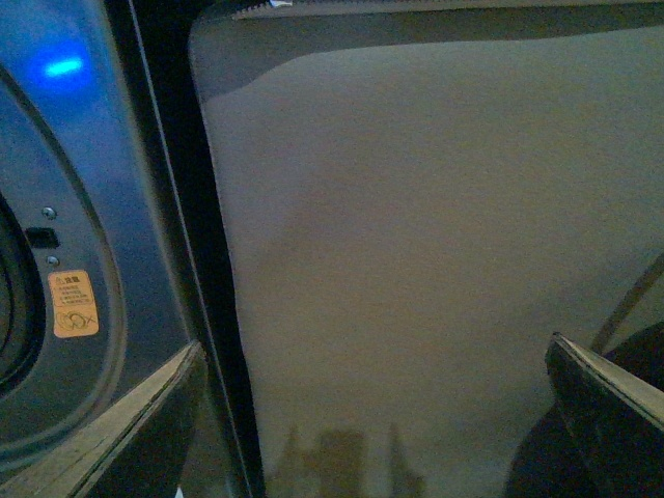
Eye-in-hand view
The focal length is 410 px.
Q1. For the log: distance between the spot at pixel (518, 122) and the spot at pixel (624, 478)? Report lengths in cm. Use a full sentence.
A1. Measured point to point, the spot at pixel (518, 122) and the spot at pixel (624, 478) are 21.7 cm apart.

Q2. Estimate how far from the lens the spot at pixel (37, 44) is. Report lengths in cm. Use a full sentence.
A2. The distance from the camera to the spot at pixel (37, 44) is 21.4 cm.

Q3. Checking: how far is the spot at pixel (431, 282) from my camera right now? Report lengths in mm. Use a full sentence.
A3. The spot at pixel (431, 282) lies at roughly 312 mm from the camera.

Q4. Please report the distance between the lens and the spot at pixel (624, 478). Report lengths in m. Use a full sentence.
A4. Relative to the camera, the spot at pixel (624, 478) sits at a depth of 0.079 m.

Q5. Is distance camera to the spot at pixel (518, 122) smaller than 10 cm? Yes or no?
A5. No.

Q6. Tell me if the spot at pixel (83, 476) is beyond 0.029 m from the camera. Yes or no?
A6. Yes.

